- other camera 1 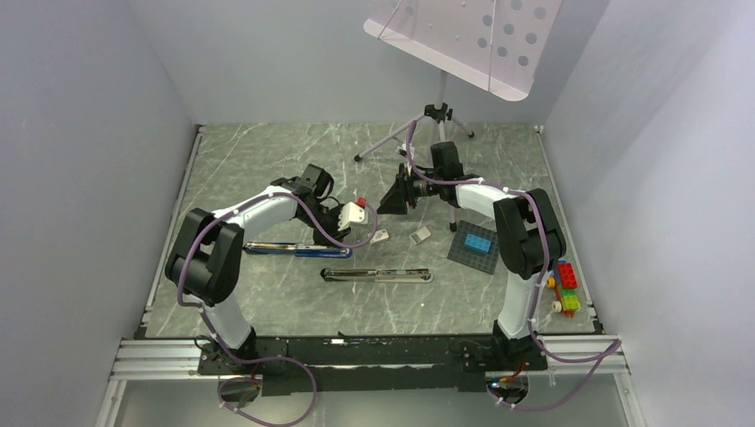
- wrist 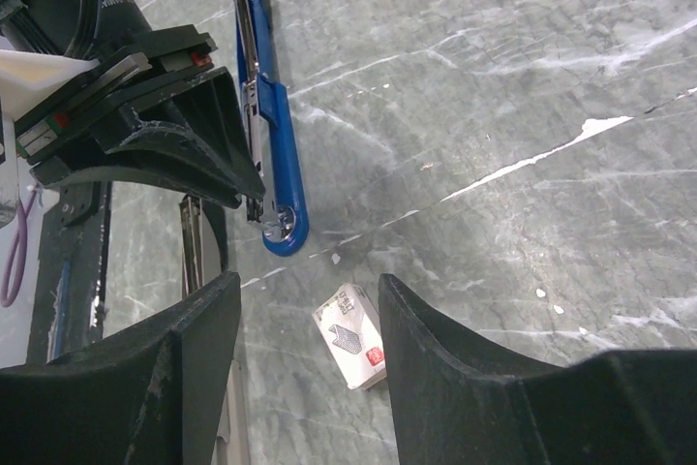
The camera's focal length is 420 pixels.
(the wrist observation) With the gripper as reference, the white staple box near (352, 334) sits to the right.
